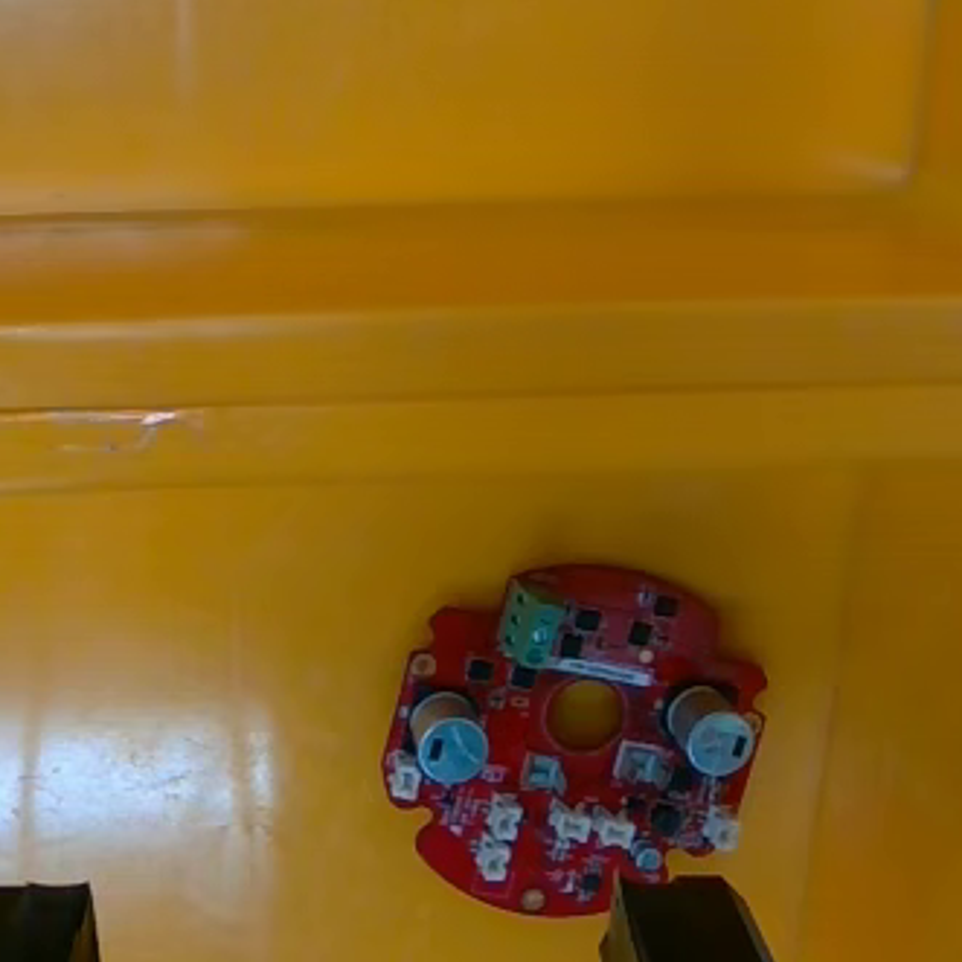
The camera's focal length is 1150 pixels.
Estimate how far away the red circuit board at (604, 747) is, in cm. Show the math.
Real size ≈ 8.8 cm
Opposite edges: (400, 699), (745, 781)
Size in the image = √((745 − 400)² + (781 − 699)²) = 355 px
Depth = focal length × real size ÷ size in the image = 1150 × 8.8 ÷ 355 = 28.5 cm
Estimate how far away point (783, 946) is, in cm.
31.0
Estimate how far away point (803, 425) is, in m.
0.192
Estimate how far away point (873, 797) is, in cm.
27.0
